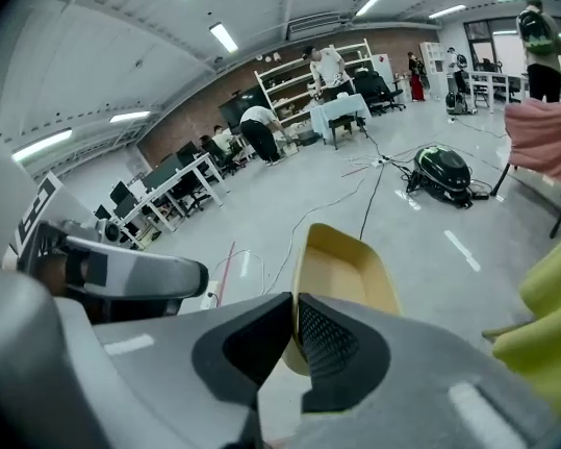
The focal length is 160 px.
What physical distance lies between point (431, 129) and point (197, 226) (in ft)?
11.871

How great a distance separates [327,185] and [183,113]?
511.7 cm

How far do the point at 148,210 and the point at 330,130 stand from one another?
4.854 meters

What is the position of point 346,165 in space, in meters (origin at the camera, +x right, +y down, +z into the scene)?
(0.724, -0.661, 1.583)

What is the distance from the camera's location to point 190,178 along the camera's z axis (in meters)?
2.622

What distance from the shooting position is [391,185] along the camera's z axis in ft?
3.355

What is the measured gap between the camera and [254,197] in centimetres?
204.6

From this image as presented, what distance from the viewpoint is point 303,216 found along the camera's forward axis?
1.273 meters

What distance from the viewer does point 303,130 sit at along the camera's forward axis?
274.1 cm

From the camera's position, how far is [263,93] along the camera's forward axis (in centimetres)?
328.0

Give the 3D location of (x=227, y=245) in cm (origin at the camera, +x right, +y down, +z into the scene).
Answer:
(-50.7, 20.0, 147.5)

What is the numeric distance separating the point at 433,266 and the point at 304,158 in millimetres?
2206

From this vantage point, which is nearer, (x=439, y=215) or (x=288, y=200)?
(x=439, y=215)

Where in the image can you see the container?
(347, 267)

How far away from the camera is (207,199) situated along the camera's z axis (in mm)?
3148

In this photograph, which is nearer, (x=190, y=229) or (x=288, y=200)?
(x=288, y=200)

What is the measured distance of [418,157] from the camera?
0.804m

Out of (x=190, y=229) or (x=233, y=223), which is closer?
(x=233, y=223)
